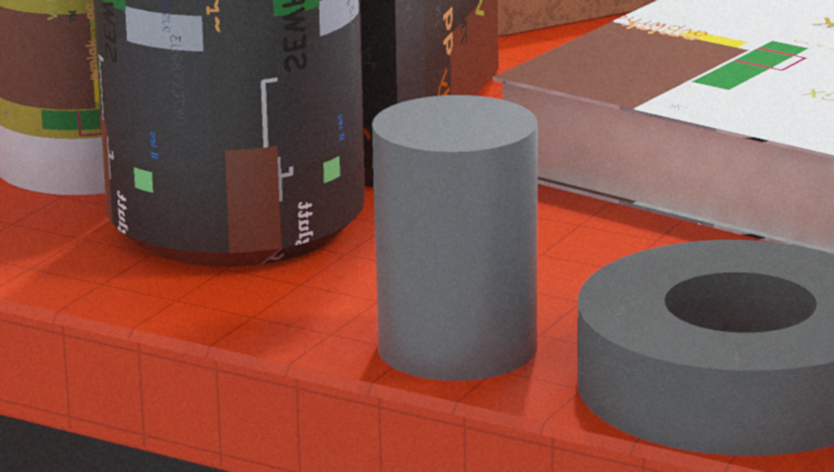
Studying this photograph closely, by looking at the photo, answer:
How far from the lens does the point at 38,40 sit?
2.303 feet

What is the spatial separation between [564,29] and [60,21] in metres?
0.187

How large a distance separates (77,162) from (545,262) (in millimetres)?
125

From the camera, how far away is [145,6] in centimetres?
64.6

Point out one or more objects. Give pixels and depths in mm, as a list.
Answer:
- cylinder (456, 236): 598 mm

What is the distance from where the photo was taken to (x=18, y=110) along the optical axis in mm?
713

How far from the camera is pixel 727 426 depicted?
0.574m

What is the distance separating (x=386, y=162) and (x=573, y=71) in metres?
0.130

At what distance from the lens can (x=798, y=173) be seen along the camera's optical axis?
671 mm

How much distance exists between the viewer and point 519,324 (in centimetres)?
61.3

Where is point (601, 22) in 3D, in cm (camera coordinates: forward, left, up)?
(83.8, -5.4, 6.3)

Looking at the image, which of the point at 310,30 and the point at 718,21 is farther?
the point at 718,21

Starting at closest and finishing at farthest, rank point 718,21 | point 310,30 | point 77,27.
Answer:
1. point 310,30
2. point 77,27
3. point 718,21

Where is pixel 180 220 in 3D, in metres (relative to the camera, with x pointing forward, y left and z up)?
(0.663, 0.055, 0.004)

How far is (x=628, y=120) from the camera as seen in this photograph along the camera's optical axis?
0.697 meters

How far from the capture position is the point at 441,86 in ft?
2.438

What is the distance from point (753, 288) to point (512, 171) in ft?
0.200

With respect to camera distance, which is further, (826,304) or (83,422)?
(83,422)
